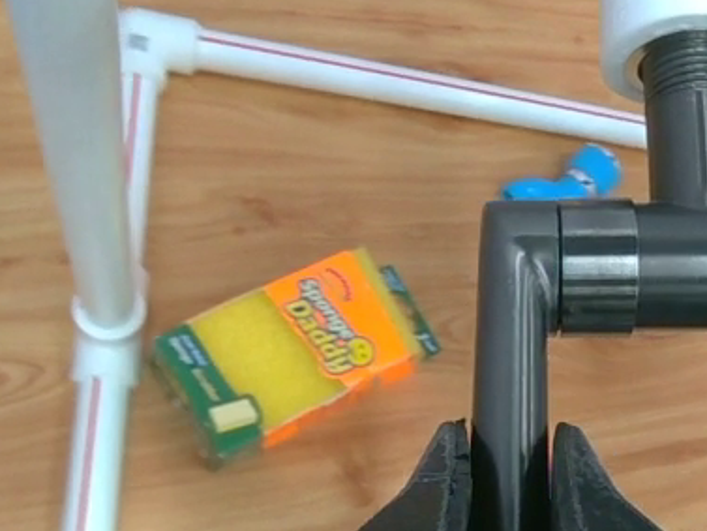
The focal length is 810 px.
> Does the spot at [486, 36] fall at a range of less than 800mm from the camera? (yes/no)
yes
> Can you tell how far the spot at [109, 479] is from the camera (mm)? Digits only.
448
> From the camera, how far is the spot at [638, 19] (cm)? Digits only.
15.7
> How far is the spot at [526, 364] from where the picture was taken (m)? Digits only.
0.129
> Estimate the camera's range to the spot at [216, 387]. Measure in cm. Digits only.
43.3
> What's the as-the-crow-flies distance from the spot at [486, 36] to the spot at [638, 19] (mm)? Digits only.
501
